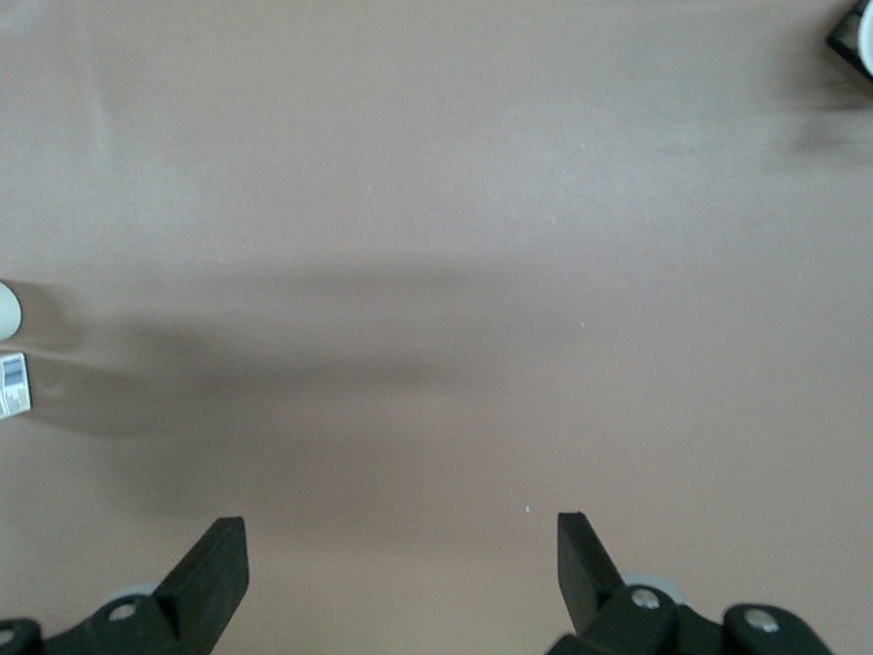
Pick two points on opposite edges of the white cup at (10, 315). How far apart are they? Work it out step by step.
True span ≈ 5.3 cm
Edges: (10, 291), (10, 336)
Span in pixels = 336 - 291 = 45 px
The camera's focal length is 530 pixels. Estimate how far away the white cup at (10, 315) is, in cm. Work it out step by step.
Distance = focal length * true span / span in pixels = 530 * 5.3 / 45 = 62.4 cm
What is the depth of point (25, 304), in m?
0.62
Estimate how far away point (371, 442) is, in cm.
61.2
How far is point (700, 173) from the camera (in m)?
0.51
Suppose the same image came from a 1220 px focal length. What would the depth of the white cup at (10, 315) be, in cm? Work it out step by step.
Distance = focal length * true span / span in pixels = 1220 * 5.3 / 45 = 143.7 cm
